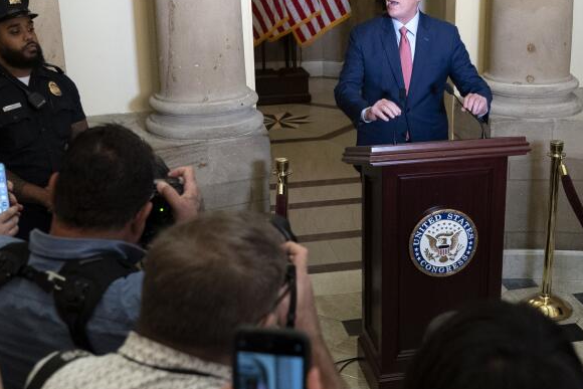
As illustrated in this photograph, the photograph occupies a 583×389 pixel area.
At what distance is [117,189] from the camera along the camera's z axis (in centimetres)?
230

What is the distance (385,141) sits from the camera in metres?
4.90

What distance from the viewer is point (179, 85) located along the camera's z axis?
547 cm

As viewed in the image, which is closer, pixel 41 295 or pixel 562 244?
pixel 41 295

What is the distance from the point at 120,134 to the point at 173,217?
0.59 metres

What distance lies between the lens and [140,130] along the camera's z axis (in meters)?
5.58

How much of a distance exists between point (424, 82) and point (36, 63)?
199 cm

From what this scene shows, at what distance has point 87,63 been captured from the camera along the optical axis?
5.62 meters

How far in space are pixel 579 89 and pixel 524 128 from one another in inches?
32.2

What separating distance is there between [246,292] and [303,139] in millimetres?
6965

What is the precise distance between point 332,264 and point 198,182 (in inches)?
42.8

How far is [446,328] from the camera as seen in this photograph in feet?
4.34

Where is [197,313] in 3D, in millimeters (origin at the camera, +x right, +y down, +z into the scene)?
(-155, 198, 1540)

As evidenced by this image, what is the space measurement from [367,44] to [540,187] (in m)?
1.63

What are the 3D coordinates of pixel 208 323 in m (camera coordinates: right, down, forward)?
(-0.14, 0.21, 1.54)

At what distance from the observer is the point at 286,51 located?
9983 mm

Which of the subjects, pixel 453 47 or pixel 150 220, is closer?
pixel 150 220

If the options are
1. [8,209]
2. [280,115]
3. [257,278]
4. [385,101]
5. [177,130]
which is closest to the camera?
[257,278]

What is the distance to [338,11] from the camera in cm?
953

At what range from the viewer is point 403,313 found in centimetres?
429

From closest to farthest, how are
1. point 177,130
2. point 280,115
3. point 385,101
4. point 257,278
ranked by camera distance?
point 257,278
point 385,101
point 177,130
point 280,115

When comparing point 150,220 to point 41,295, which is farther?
point 150,220

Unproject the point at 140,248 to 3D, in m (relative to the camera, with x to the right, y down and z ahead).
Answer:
(-0.38, 0.14, 2.37)
